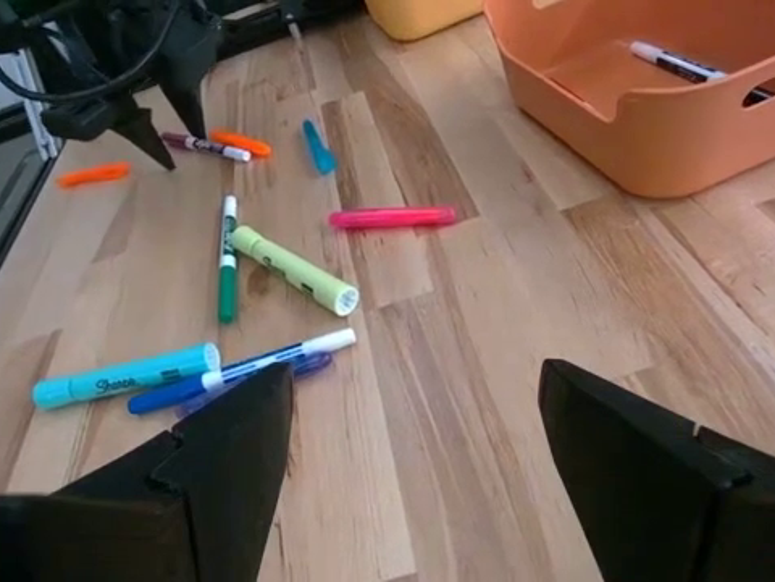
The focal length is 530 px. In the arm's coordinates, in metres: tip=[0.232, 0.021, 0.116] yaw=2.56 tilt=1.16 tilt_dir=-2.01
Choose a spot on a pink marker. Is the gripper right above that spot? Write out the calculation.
Pink marker: pixel (372, 217)
Going straight down, the gripper lands at: (507, 574)
Gap right in the image ≈ -0.050 m
Gap up in the image ≈ 0.221 m
Image right, in the arm's axes = (cos(yaw), sin(yaw)) = (cos(2.56), sin(2.56)) = (-0.836, 0.549)
Image up, in the arm's axes = (-sin(yaw), cos(yaw)) = (-0.549, -0.836)
Move = gap right × image right + gap up × image up = -0.050 × (-0.836, 0.549) + 0.221 × (-0.549, -0.836) = (-0.080, -0.212) m
New position = tip + move = (0.232, 0.021) + (-0.080, -0.212) = (0.152, -0.191) m
Distance to move = √((-0.080)² + (-0.212)²) = 0.227 m
Lined up (within 0.02 m)? 0.227 ≥ 0.02, so no
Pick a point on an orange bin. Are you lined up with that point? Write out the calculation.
Orange bin: pixel (670, 134)
Going straight down, the gripper lands at: (507, 574)
Gap right in the image ≈ 0.118 m
Gap up in the image ≈ 0.173 m
Image right, in the arm's axes = (cos(yaw), sin(yaw)) = (cos(2.56), sin(2.56)) = (-0.836, 0.549)
Image up, in the arm's axes = (-sin(yaw), cos(yaw)) = (-0.549, -0.836)
Move = gap right × image right + gap up × image up = 0.118 × (-0.836, 0.549) + 0.173 × (-0.549, -0.836) = (-0.194, -0.080) m
New position = tip + move = (0.232, 0.021) + (-0.194, -0.080) = (0.038, -0.059) m
Distance to move = √((-0.194)² + (-0.080)²) = 0.210 m
Lined up (within 0.02 m)? 0.210 ≥ 0.02, so no
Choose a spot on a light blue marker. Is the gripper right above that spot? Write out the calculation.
Light blue marker: pixel (149, 372)
Going straight down, the gripper lands at: (507, 574)
Gap right in the image ≈ -0.185 m
Gap up in the image ≈ 0.118 m
Image right, in the arm's axes = (cos(yaw), sin(yaw)) = (cos(2.56), sin(2.56)) = (-0.836, 0.549)
Image up, in the arm's axes = (-sin(yaw), cos(yaw)) = (-0.549, -0.836)
Move = gap right × image right + gap up × image up = -0.185 × (-0.836, 0.549) + 0.118 × (-0.549, -0.836) = (0.090, -0.200) m
New position = tip + move = (0.232, 0.021) + (0.090, -0.200) = (0.322, -0.179) m
Distance to move = √(0.090² + (-0.200)²) = 0.219 m
Lined up (within 0.02 m)? 0.219 ≥ 0.02, so no
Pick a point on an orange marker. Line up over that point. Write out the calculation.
Orange marker: pixel (228, 138)
Going straight down, the gripper lands at: (507, 574)
Gap right in the image ≈ -0.192 m
Gap up in the image ≈ 0.389 m
Image right, in the arm's axes = (cos(yaw), sin(yaw)) = (cos(2.56), sin(2.56)) = (-0.836, 0.549)
Image up, in the arm's axes = (-sin(yaw), cos(yaw)) = (-0.549, -0.836)
Move = gap right × image right + gap up × image up = -0.192 × (-0.836, 0.549) + 0.389 × (-0.549, -0.836) = (-0.053, -0.431) m
New position = tip + move = (0.232, 0.021) + (-0.053, -0.431) = (0.179, -0.410) m
Distance to move = √((-0.053)² + (-0.431)²) = 0.434 m
Lined up before the move (within 0.02 m)? 0.434 ≥ 0.02, so no
